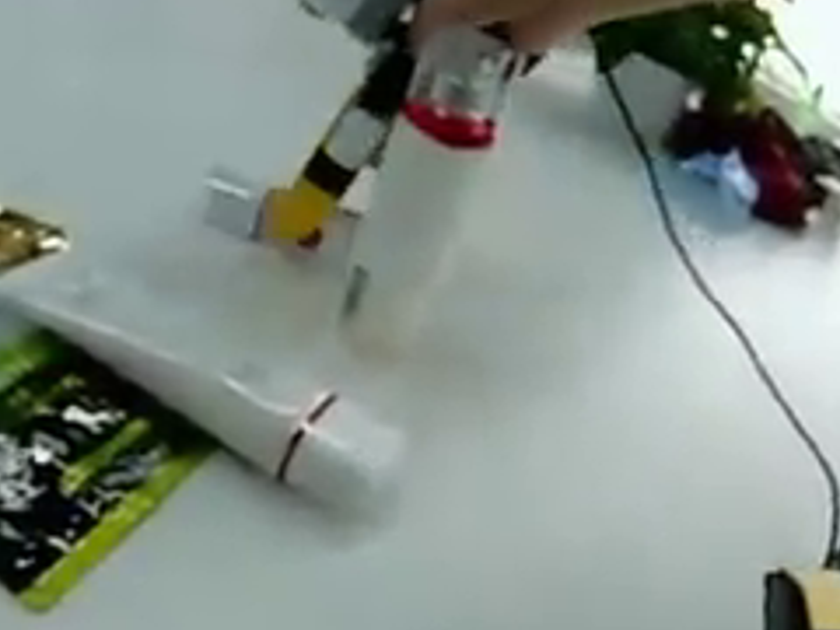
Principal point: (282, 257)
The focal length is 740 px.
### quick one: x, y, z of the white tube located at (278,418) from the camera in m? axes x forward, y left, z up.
(0.277, 0.020, -0.057)

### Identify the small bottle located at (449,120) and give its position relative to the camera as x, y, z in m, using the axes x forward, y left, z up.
(0.323, -0.053, 0.065)

